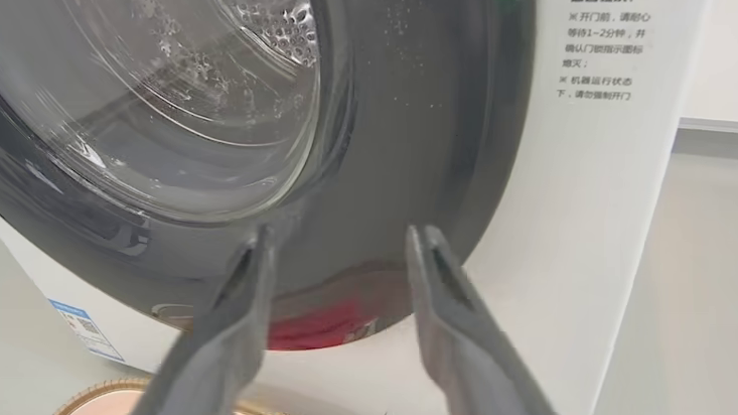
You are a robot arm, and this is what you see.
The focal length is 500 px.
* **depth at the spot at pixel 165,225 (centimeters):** 33
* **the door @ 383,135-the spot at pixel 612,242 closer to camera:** door @ 383,135
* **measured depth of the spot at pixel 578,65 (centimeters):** 19
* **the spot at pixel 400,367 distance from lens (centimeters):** 37
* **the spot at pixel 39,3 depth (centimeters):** 31
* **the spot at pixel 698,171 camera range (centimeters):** 79
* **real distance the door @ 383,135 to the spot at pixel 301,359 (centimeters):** 27
